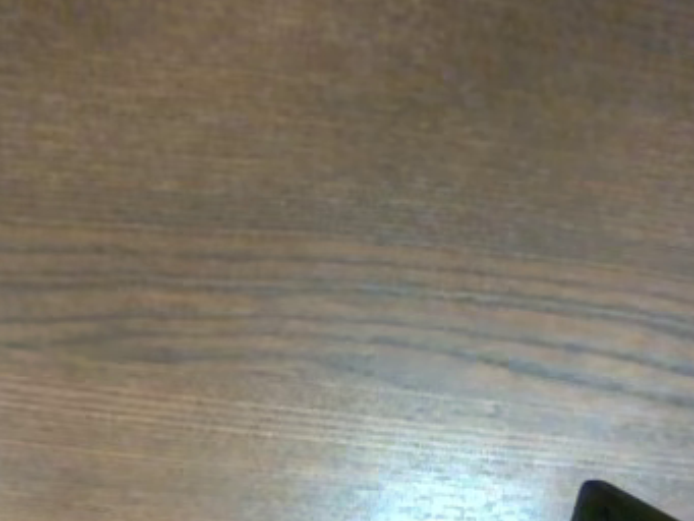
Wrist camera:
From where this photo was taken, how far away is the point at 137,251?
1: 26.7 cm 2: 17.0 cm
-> 2: 17.0 cm
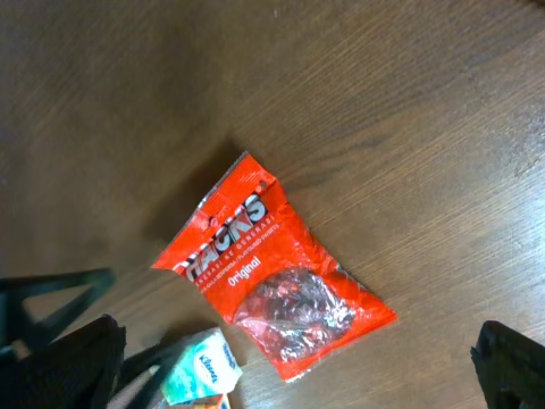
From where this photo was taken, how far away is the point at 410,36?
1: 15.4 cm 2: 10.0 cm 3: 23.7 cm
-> 3: 23.7 cm
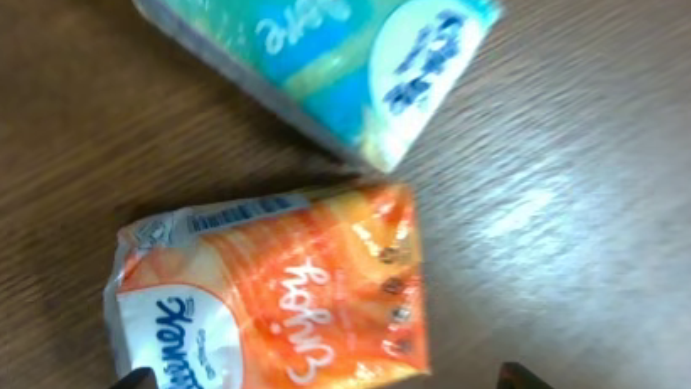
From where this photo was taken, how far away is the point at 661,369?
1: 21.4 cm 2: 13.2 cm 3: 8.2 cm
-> 1: 21.4 cm
